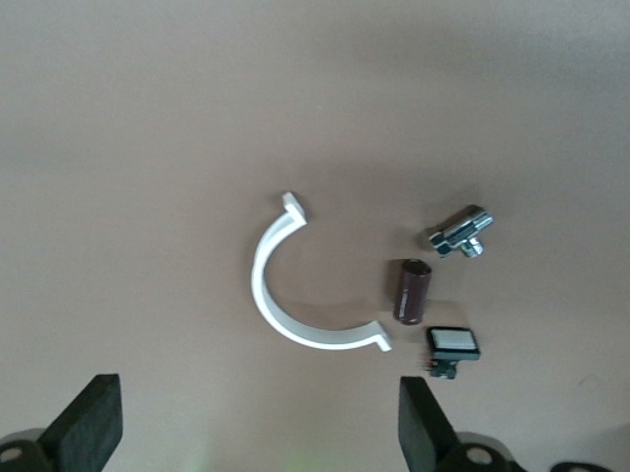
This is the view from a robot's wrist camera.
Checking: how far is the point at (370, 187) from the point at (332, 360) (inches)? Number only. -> 8.3
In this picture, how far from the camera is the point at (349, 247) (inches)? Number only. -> 18.5
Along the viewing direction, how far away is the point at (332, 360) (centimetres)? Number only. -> 53.6
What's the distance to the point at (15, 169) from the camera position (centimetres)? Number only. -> 42.0
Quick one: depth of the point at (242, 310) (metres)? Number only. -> 0.501
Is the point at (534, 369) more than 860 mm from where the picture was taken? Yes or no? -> No.
